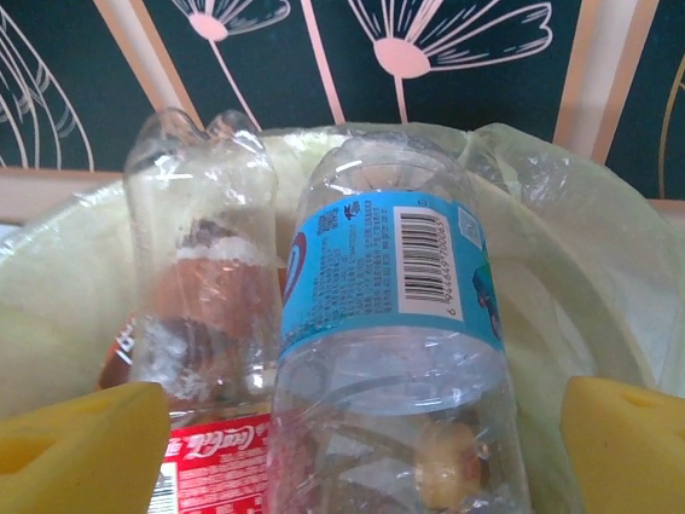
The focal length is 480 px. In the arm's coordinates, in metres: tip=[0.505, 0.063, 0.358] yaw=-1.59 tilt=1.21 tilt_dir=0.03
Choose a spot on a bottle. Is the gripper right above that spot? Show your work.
Bottle: at (393, 420)
Spot straight below the gripper: (380, 455)
Gap right in the image ~ 0.004 m
Gap up in the image ~ 0.007 m
Image right, in the arm's axes = (cos(yaw), sin(yaw)) = (cos(-1.59), sin(-1.59)) = (-0.019, -1.000)
Image up, in the arm's axes = (-sin(yaw), cos(yaw)) = (1.000, -0.019)
Move = gap right * image right + gap up * image up = 0.004 * (-0.019, -1.000) + 0.007 * (1.000, -0.019) = (0.007, -0.004) m
Target = tip + move = (0.505, 0.063) + (0.007, -0.004) = (0.512, 0.059) m
Distance to move = sqrt(0.007**2 + (-0.004)**2) = 0.008 m
Lined up (within 0.02 m)? 0.008 < 0.02, so yes
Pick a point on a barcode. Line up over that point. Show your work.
Barcode: at (428, 278)
Spot straight below the gripper: (380, 455)
Gap right in the image ~ 0.016 m
Gap up in the image ~ 0.042 m
Image right, in the arm's axes = (cos(yaw), sin(yaw)) = (cos(-1.59), sin(-1.59)) = (-0.019, -1.000)
Image up, in the arm's axes = (-sin(yaw), cos(yaw)) = (1.000, -0.019)
Move = gap right * image right + gap up * image up = 0.016 * (-0.019, -1.000) + 0.042 * (1.000, -0.019) = (0.042, -0.017) m
Target = tip + move = (0.505, 0.063) + (0.042, -0.017) = (0.547, 0.046) m
Distance to move = sqrt(0.042**2 + (-0.017)**2) = 0.045 m
Lined up before moving (within 0.02 m)? 0.045 >= 0.02, so no
